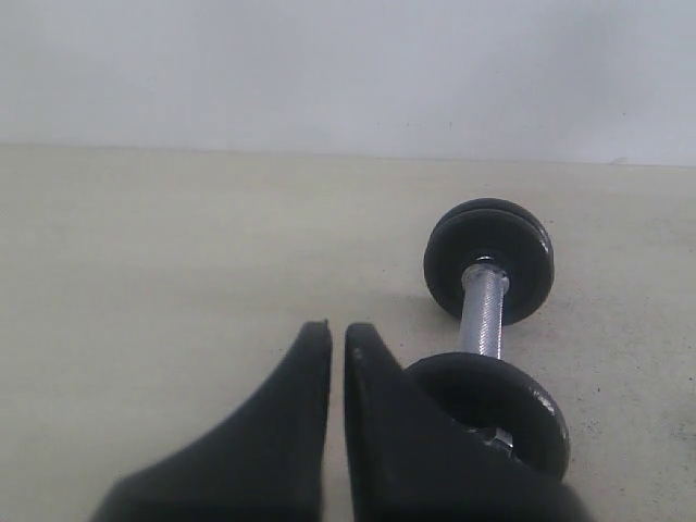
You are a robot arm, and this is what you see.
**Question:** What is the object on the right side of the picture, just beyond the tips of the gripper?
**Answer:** A dumbbell

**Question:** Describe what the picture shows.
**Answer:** A dumbbell with black plates and a silver bar lies on a pale, plain surface in front of a light wall, with two dark gripper fingers at the bottom of the view.

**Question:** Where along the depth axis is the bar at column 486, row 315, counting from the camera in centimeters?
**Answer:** 32.9 cm

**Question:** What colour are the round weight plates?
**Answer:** Black

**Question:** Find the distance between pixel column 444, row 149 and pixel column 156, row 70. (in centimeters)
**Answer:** 35.6 cm

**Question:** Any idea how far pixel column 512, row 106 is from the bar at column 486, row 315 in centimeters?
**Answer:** 38.8 cm

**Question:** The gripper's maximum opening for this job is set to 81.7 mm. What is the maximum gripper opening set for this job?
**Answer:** 81.7 mm

